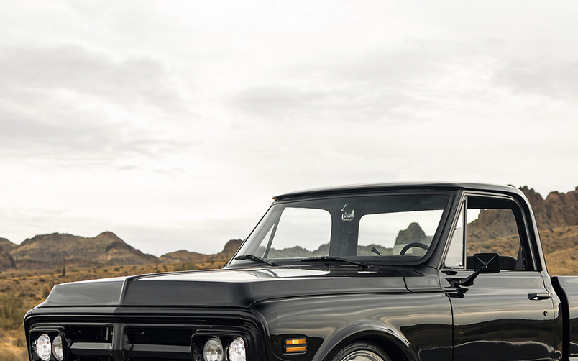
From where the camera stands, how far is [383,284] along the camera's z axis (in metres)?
6.90

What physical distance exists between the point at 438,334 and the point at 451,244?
0.81m

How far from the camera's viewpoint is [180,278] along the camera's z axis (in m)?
6.68

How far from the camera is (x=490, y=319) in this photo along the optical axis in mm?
7405

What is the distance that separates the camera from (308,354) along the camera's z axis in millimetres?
6208

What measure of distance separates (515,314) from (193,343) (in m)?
2.63

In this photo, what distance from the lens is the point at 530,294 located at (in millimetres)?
7808

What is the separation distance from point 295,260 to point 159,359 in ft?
5.65

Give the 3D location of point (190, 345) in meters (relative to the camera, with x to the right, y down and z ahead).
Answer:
(-0.61, 1.03, 6.36)

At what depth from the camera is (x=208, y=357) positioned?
6.26 meters

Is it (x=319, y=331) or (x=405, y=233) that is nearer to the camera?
(x=319, y=331)

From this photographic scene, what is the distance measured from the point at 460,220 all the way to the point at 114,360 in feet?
9.08

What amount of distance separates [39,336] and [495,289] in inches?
133

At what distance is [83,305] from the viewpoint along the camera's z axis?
7.10 m

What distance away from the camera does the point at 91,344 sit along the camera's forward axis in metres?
7.00

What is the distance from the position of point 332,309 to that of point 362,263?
119 centimetres

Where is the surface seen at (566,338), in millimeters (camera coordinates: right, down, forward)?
(2253, 1279, 8064)

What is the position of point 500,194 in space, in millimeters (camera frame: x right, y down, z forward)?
(1720, 112, 8193)

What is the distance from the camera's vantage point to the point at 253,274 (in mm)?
6951

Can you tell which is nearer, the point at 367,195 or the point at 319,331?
the point at 319,331
